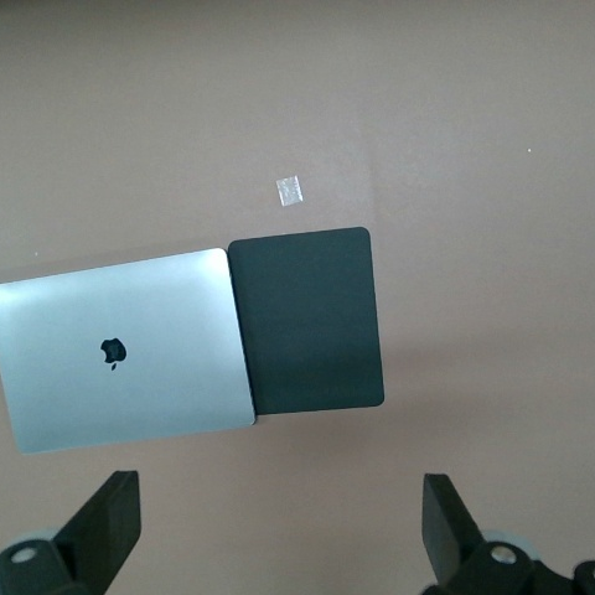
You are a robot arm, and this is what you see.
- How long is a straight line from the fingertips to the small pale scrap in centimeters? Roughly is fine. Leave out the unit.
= 42
